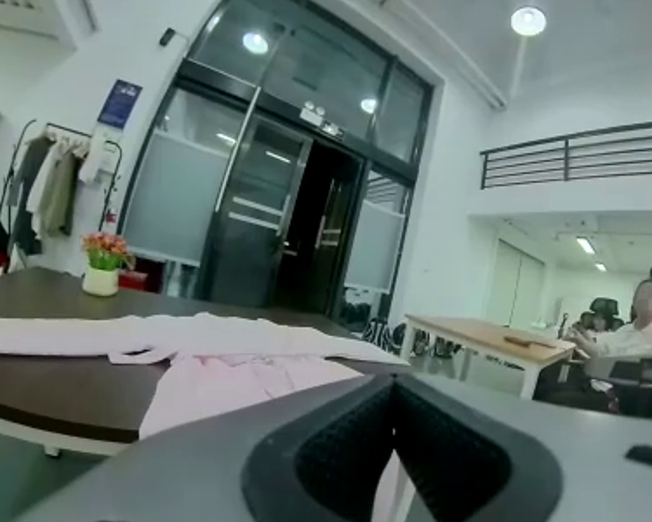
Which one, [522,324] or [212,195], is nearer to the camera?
[212,195]

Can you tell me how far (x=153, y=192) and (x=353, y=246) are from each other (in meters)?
2.484

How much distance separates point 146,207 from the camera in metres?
2.588

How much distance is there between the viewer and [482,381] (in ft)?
8.280

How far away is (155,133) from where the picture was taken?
2508 mm

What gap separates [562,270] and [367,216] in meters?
5.822

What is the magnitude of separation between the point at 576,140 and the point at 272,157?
14.291 ft

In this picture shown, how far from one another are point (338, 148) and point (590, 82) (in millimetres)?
4236

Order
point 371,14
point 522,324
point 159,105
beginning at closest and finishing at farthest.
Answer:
1. point 159,105
2. point 371,14
3. point 522,324

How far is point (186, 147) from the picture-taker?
2661mm

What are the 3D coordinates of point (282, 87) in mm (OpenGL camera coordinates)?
(-634, 2161, -3003)

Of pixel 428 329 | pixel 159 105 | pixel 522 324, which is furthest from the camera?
pixel 522 324

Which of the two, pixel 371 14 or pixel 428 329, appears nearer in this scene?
pixel 428 329

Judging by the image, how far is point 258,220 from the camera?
3.032 m

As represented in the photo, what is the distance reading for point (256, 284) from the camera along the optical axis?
3.105 m

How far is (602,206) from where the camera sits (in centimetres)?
215.4

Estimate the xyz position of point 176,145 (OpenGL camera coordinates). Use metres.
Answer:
(-1.651, 1.194, -2.617)

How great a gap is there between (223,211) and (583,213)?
4566 millimetres

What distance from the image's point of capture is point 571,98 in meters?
2.594

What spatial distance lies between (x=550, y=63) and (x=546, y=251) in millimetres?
4493

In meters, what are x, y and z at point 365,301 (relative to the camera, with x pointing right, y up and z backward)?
(0.583, -0.617, -3.893)

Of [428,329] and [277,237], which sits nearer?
[428,329]

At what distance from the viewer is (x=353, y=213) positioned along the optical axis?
3.473 m
